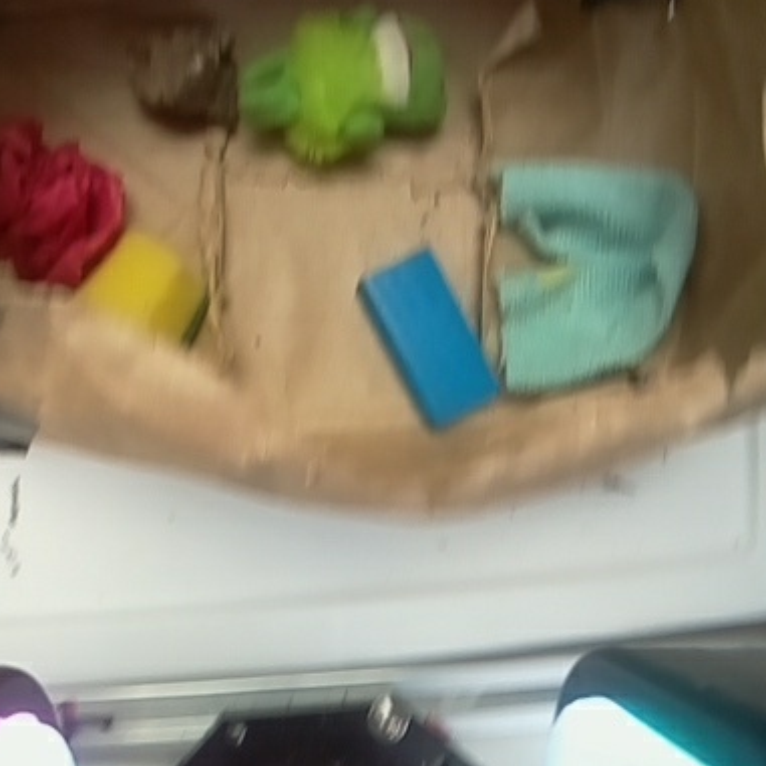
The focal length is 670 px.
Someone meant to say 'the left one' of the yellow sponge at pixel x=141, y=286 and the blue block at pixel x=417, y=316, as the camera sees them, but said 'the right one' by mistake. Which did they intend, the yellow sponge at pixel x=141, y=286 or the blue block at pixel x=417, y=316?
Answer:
The yellow sponge.
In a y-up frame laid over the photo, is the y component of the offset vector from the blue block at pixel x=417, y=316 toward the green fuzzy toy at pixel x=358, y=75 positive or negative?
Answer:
Positive.
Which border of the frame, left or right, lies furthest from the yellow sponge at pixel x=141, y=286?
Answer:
Right.
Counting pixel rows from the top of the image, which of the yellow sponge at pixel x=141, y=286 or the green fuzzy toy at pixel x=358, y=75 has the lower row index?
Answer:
The green fuzzy toy.
